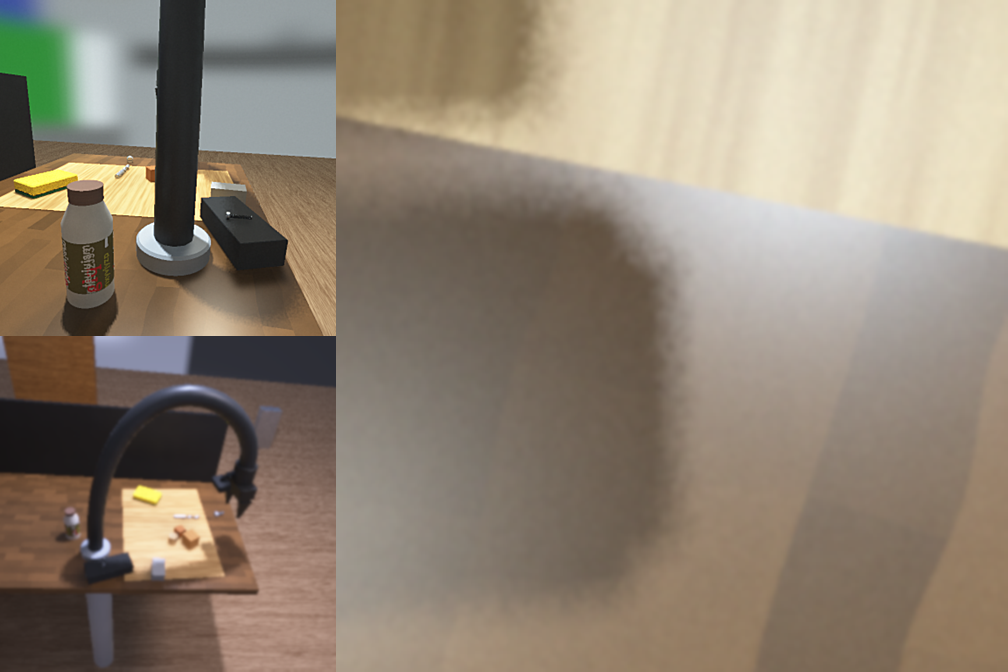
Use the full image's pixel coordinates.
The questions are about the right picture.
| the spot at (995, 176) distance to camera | 228 mm |
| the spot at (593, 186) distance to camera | 227 mm |
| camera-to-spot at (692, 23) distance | 221 mm |
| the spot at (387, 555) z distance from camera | 238 mm |
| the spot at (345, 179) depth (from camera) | 226 mm |
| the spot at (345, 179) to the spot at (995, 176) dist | 101 mm |
